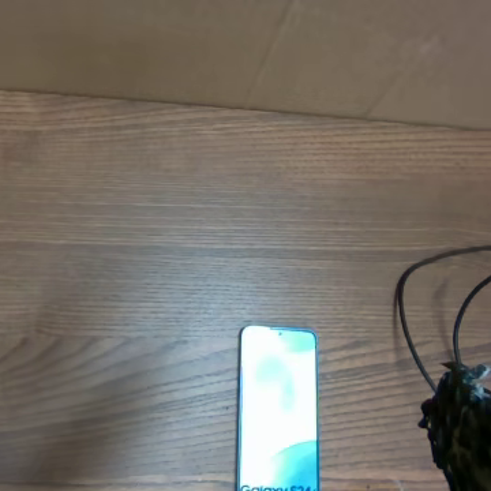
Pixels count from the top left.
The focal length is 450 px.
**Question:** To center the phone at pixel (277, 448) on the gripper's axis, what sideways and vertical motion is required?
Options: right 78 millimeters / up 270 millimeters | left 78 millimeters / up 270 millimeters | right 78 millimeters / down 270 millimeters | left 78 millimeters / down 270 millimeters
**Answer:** right 78 millimeters / down 270 millimeters

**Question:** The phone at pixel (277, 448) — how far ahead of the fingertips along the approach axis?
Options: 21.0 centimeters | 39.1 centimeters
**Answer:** 21.0 centimeters

